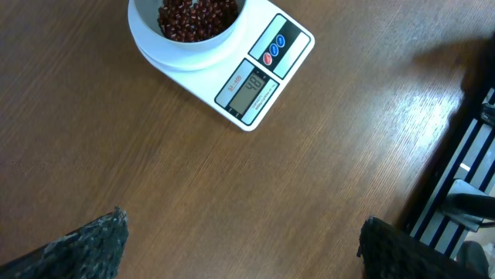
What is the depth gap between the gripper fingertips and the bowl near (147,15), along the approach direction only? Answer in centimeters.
Still 23.3 cm.
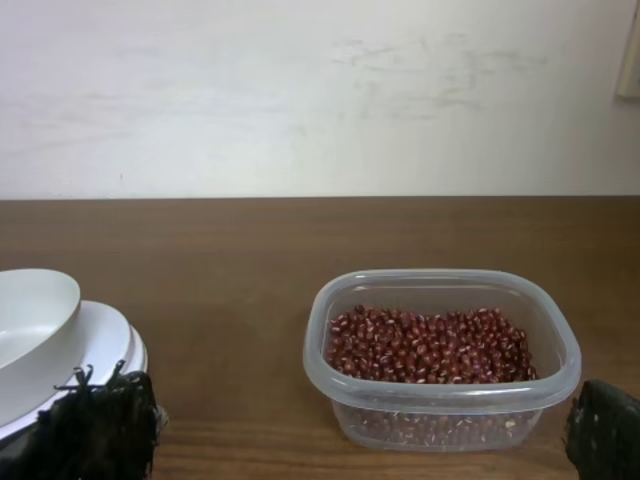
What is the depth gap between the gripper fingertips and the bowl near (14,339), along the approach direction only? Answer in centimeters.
Still 17.3 cm.
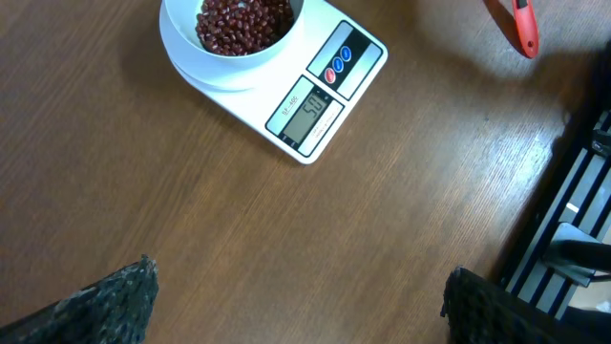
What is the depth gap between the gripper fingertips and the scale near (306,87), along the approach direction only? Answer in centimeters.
Still 25.3 cm.
